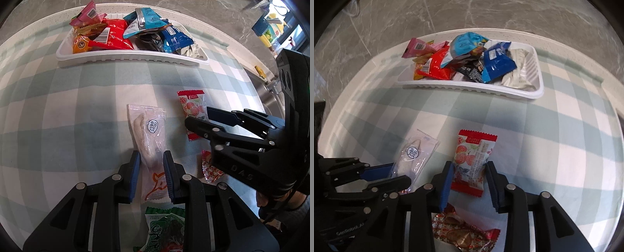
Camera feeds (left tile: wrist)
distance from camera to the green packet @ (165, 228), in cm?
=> 9.1 cm
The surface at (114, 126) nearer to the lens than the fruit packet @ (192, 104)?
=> yes
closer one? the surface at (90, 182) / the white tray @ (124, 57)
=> the surface at (90, 182)
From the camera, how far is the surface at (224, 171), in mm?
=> 80 mm
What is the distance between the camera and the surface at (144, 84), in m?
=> 0.165 m
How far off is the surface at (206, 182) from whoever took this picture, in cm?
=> 13.6 cm
